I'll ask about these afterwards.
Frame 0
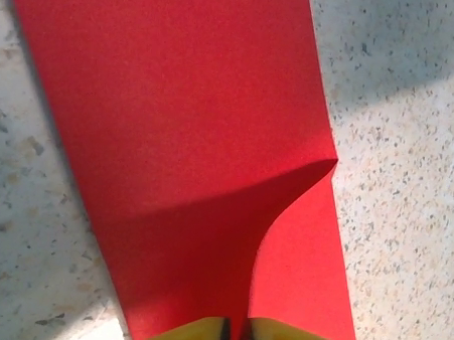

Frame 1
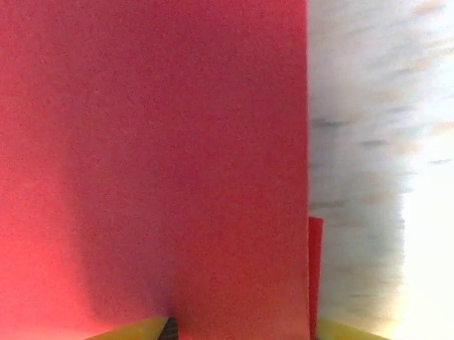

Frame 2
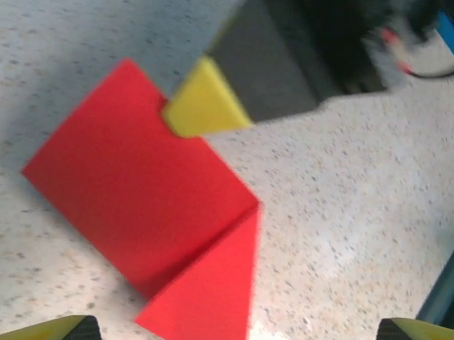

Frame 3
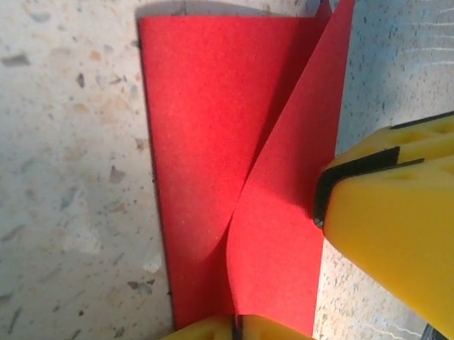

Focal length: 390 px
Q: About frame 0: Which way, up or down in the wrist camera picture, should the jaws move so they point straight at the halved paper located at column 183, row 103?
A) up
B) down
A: A
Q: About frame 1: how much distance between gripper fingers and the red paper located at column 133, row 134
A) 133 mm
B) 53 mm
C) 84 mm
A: B
